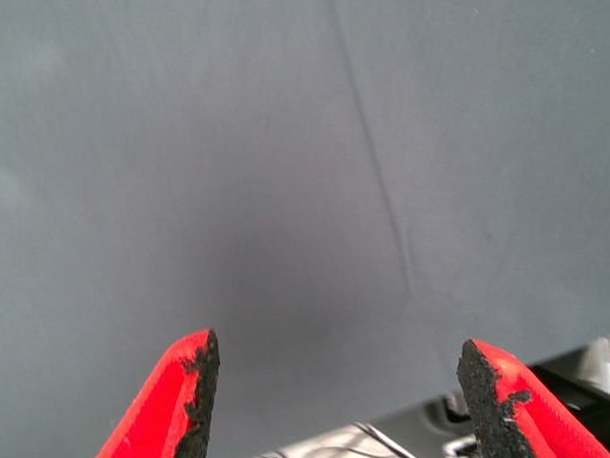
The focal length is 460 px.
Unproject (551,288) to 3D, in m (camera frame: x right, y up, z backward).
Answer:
(0.135, -0.033, -0.253)

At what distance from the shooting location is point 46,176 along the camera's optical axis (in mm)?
207

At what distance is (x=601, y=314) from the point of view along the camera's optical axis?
261 mm

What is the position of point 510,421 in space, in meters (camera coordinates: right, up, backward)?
(0.032, -0.030, -0.072)

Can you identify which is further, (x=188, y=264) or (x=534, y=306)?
(x=534, y=306)

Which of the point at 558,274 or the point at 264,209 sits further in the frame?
the point at 558,274

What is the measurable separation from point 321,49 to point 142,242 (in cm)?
12.3

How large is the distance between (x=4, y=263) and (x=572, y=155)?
0.286 meters

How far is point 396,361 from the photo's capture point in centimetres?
24.9

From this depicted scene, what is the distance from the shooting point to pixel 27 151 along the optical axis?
0.669 ft

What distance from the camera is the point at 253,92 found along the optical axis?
0.696ft

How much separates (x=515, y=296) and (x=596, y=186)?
7.2 cm

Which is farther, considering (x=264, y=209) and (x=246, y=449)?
(x=246, y=449)

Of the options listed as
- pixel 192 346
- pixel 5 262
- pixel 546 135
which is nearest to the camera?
pixel 192 346

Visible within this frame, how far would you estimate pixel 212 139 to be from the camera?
8.42 inches

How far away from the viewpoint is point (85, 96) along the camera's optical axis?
0.664ft

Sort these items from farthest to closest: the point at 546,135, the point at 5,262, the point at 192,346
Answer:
the point at 546,135, the point at 5,262, the point at 192,346

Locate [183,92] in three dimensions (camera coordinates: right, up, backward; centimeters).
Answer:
(-5.5, 6.1, -20.8)

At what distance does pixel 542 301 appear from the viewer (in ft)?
0.834

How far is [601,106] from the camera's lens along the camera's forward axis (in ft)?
0.776

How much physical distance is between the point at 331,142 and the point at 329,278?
0.068 metres

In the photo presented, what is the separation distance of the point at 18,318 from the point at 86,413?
59 millimetres

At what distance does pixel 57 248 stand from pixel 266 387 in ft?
0.409
